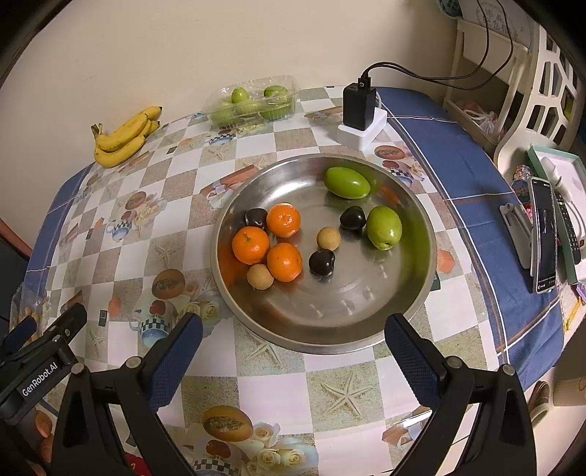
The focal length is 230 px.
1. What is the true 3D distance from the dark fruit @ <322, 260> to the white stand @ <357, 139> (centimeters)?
21.0cm.
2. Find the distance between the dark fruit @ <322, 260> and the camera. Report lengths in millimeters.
218mm.
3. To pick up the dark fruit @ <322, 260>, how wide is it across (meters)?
0.025m.
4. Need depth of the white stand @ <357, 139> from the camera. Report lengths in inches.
11.9in.
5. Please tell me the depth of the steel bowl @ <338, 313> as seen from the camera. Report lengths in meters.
0.213m.
